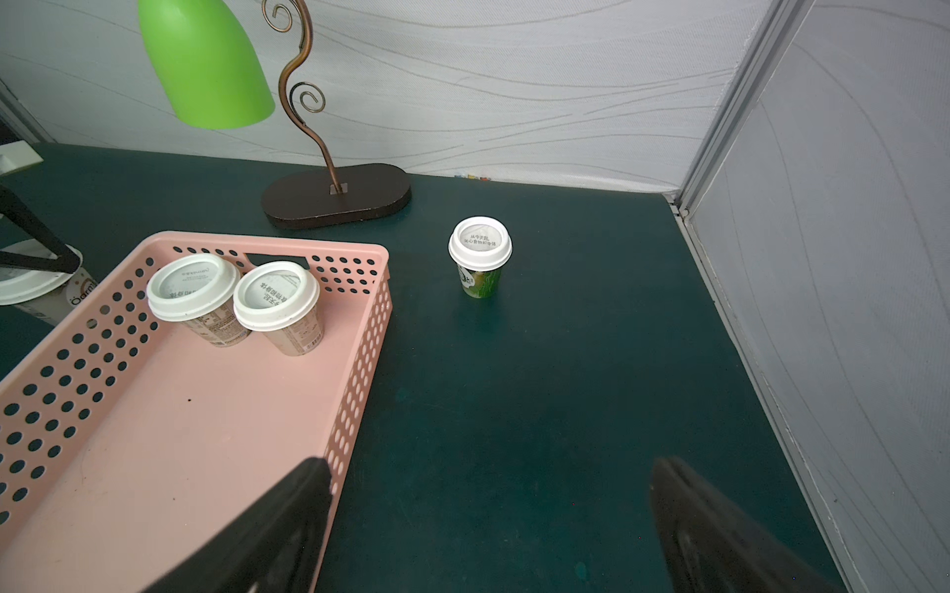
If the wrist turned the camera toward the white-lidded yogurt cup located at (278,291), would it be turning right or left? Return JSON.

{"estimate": "left"}

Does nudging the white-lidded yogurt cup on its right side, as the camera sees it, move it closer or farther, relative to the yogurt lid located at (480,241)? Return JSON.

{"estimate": "farther"}

